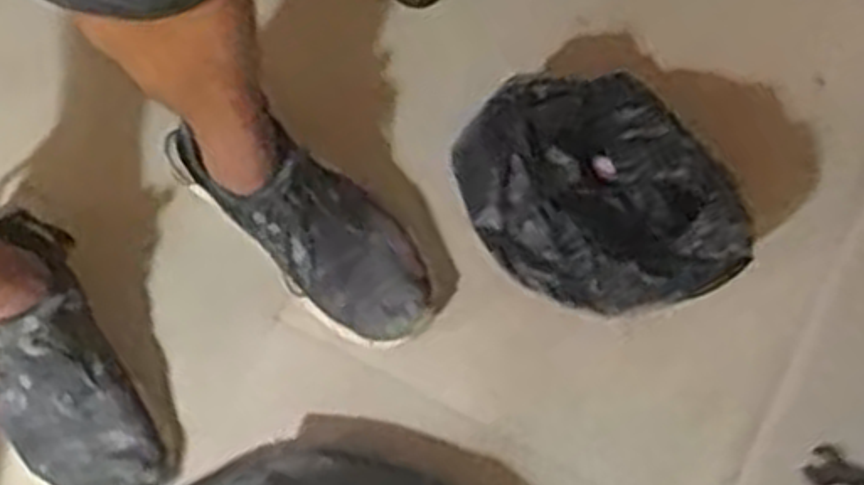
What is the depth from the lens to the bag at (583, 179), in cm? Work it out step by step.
Edge pixels: (459, 194), (741, 194)
Real size parallel to the image plane ≈ 26.0 cm
Apparent size = 741 − 459 = 282 px
Focal length ≈ 1260 px
Depth = focal length × real size ÷ apparent size = 1260 × 26.0 ÷ 282 = 116.2 cm
